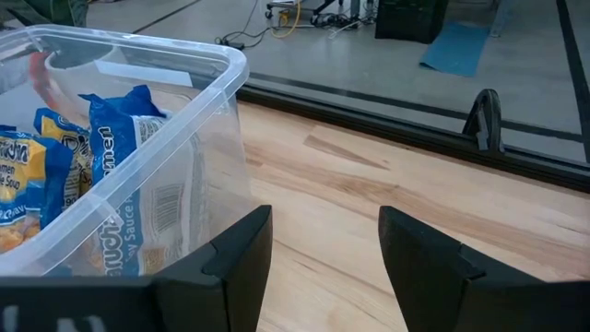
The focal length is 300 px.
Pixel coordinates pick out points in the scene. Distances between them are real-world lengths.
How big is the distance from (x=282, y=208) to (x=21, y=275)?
21.0 cm

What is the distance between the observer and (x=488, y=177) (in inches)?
11.89

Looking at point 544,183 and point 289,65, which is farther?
point 289,65

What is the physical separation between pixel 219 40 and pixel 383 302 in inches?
124.38

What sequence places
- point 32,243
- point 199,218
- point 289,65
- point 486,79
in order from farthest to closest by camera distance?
point 289,65, point 486,79, point 199,218, point 32,243

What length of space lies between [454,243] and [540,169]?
29.0 cm

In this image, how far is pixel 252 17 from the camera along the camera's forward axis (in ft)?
10.90

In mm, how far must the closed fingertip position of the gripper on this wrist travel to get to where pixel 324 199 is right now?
192

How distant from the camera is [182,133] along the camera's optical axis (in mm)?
153

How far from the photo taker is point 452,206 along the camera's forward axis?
0.28m

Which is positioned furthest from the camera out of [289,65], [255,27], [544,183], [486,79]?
[255,27]

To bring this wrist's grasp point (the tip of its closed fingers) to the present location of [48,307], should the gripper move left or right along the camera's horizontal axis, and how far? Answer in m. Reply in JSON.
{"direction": "left", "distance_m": 0.040}

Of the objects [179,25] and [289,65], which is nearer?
[289,65]

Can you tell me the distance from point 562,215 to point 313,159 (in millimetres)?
237

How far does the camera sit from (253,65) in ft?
8.29

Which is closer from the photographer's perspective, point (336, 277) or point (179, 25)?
point (336, 277)

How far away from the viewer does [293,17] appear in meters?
3.12

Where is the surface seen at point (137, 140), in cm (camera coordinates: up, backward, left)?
(1.6, -16.8, 9.1)

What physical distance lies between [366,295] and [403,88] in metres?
2.04

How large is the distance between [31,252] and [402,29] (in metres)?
2.97

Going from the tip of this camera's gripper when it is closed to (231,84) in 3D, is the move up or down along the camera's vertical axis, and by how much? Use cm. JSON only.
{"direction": "up", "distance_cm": 7.0}

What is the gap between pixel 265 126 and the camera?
15.48 inches

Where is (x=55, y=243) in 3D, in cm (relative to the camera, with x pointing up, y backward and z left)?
(-2.6, -10.7, 8.7)

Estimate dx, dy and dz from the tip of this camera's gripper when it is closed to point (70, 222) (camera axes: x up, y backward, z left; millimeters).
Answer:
(-2, -3, 96)

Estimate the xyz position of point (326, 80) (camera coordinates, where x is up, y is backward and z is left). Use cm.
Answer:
(65.5, -223.2, -20.5)

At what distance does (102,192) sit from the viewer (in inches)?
4.82

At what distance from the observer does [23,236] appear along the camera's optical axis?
21.3 centimetres
